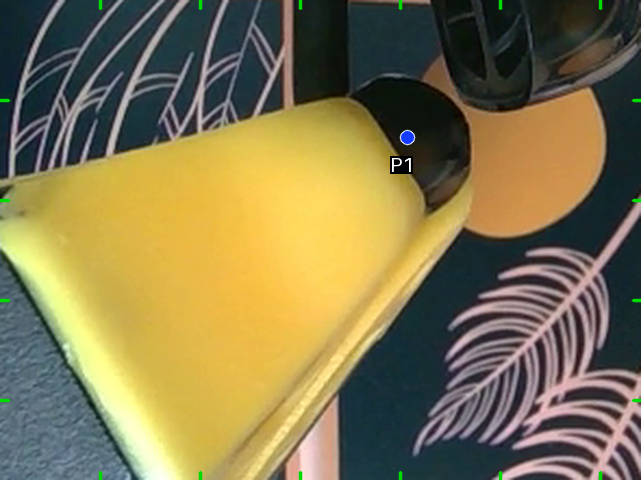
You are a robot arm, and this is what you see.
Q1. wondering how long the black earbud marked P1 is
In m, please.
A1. 0.014 m

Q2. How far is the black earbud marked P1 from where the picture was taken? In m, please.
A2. 0.086 m

